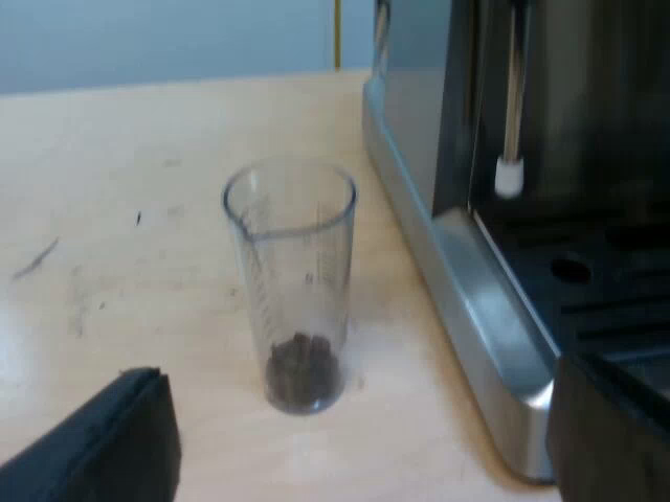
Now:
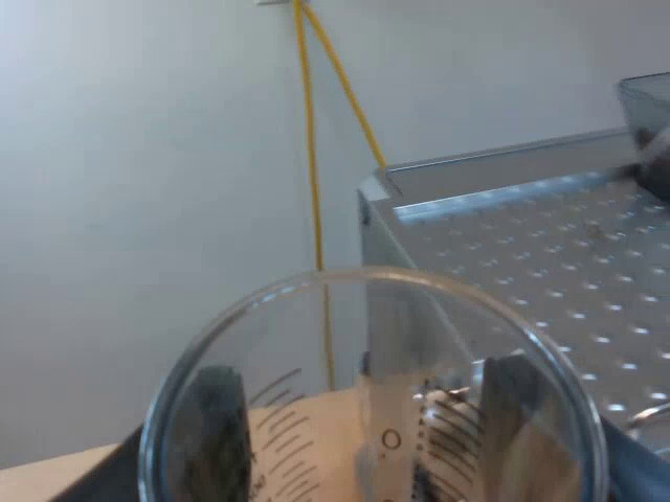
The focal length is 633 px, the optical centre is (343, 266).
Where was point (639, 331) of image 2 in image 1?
out of view
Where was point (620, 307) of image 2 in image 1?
out of view
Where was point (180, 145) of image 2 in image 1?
out of view
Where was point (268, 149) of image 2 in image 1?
out of view
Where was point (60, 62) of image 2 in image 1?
out of view
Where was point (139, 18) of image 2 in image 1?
out of view
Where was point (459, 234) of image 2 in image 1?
out of view
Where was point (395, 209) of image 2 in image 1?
out of view
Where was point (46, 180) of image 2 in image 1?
out of view
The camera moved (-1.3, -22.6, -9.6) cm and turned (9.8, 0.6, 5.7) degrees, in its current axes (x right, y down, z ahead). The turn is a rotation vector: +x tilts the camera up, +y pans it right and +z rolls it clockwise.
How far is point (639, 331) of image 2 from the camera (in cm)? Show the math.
In image 1: out of view, so can't triangulate
Depth by eye ≈ 26.8 cm
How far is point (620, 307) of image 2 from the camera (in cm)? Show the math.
In image 1: out of view, so can't triangulate
Depth by eye ≈ 28.3 cm
